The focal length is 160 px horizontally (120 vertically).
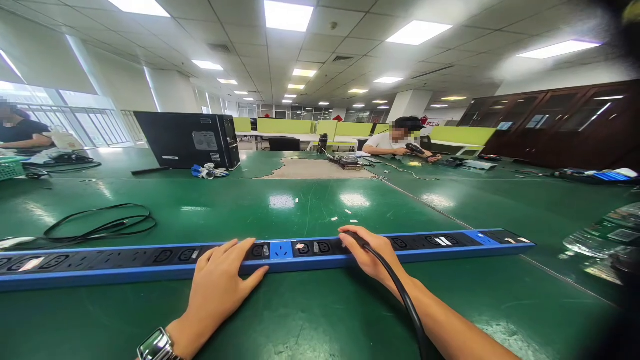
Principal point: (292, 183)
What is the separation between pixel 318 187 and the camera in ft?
2.337

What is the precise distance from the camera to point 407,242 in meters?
0.344

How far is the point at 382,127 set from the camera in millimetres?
4424

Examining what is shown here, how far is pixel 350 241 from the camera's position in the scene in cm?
28.5

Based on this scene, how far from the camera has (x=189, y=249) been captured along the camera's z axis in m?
0.300

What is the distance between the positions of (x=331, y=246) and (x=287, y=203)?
0.264 m

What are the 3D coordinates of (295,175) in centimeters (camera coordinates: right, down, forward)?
(1.5, -5.6, 86.7)

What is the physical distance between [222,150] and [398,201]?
89.4 cm

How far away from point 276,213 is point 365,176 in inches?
25.44

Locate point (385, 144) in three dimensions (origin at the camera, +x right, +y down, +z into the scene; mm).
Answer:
(973, -543, 1659)

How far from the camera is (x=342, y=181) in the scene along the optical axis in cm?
81.3

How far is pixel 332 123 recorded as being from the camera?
2826mm

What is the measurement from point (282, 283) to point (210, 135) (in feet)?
2.853

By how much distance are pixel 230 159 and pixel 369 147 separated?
131.9cm

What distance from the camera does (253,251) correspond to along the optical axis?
0.982ft

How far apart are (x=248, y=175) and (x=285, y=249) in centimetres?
63.7

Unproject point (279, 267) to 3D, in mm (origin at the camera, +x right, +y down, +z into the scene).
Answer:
(-24, 203, 288)

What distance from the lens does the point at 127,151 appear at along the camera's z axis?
4710 mm
